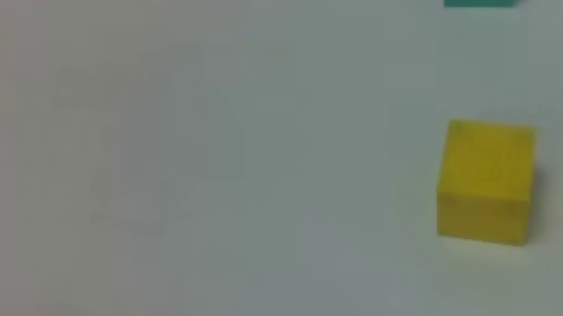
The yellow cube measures 0.039 meters across.
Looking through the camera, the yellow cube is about 0.370 meters away.
